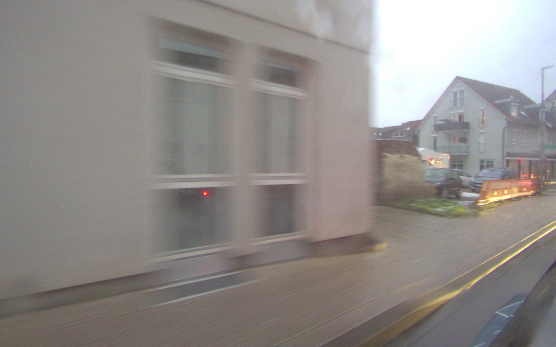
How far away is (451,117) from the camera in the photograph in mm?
36871

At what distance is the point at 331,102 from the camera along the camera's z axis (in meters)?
4.49

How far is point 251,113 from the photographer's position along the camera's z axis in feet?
12.3

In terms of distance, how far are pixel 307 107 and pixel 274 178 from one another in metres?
1.21

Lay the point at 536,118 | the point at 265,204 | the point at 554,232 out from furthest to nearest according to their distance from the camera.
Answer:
the point at 536,118 → the point at 554,232 → the point at 265,204

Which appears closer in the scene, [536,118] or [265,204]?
[265,204]

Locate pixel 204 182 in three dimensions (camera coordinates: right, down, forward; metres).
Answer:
(-0.89, 0.16, 3.66)

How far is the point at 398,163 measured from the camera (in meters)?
10.9

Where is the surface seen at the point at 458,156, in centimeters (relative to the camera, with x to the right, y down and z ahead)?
(2350, -163, 3667)

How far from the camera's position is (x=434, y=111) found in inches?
1557

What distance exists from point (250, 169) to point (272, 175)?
1.74 feet

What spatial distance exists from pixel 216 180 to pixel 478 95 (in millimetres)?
40687

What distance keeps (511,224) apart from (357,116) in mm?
6498

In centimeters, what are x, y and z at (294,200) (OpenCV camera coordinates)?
(32, 48, 470)

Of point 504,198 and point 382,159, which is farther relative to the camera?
point 504,198

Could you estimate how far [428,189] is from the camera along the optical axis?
11.7 m

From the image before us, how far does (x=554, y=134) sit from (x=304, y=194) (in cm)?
4674

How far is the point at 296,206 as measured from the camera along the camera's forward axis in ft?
15.2

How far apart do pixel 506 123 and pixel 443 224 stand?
32828mm

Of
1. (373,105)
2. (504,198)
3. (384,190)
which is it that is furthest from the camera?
(504,198)

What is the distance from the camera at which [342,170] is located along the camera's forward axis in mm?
4679

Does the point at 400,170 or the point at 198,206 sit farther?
the point at 400,170

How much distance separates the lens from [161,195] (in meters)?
3.33
